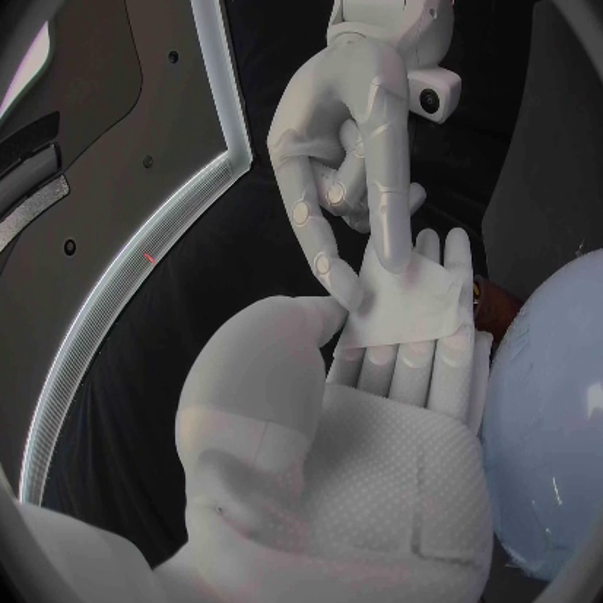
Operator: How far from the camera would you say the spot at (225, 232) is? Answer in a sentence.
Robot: The range from the camera to the spot at (225, 232) is 118.1 cm.
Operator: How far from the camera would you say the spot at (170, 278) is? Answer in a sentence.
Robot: The range from the camera to the spot at (170, 278) is 110.5 cm.
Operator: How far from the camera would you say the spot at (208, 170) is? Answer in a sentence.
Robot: The range from the camera to the spot at (208, 170) is 121.8 cm.
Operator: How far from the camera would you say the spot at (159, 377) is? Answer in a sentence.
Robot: The range from the camera to the spot at (159, 377) is 83.2 cm.
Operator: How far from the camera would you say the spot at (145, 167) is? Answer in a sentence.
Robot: The range from the camera to the spot at (145, 167) is 87.1 cm.
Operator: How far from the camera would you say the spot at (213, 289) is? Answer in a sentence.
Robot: The range from the camera to the spot at (213, 289) is 100.0 cm.
